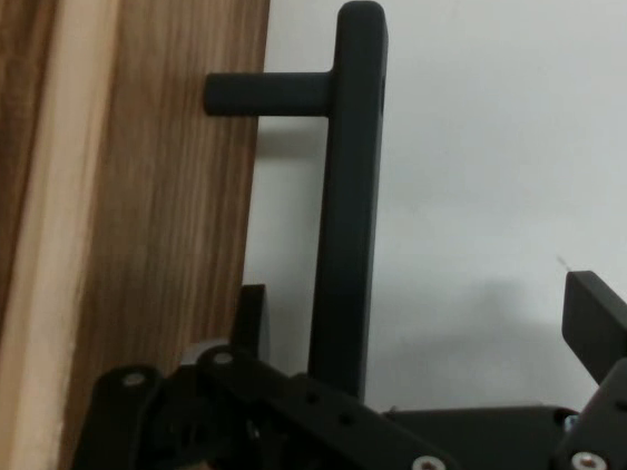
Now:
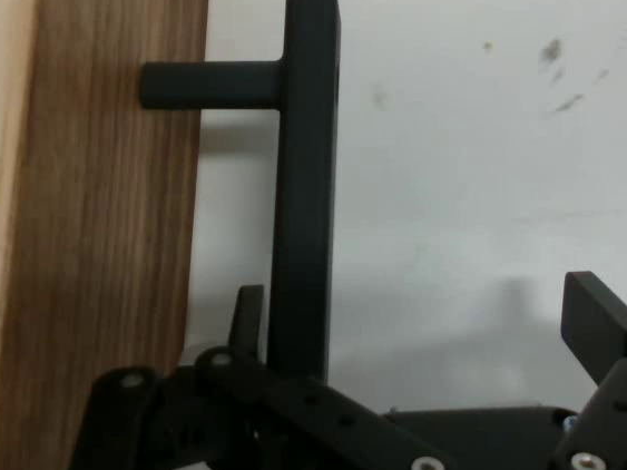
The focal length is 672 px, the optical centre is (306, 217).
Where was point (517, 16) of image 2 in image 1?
out of view
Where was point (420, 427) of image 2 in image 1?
on the gripper
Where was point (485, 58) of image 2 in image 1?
out of view
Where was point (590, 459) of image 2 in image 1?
on the gripper
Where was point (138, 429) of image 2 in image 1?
on the gripper
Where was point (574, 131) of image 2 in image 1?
out of view
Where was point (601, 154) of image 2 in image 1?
out of view
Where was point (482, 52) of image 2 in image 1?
out of view
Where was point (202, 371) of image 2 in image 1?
on the gripper
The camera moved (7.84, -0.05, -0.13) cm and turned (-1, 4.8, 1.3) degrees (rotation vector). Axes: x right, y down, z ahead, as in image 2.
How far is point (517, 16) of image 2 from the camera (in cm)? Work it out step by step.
Same point in image 1: out of view, so can't triangulate
Depth ≈ 24.3 cm
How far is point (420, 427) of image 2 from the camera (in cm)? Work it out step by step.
Same point in image 1: it moves with the camera, so can't triangulate
Depth ≈ 11.2 cm
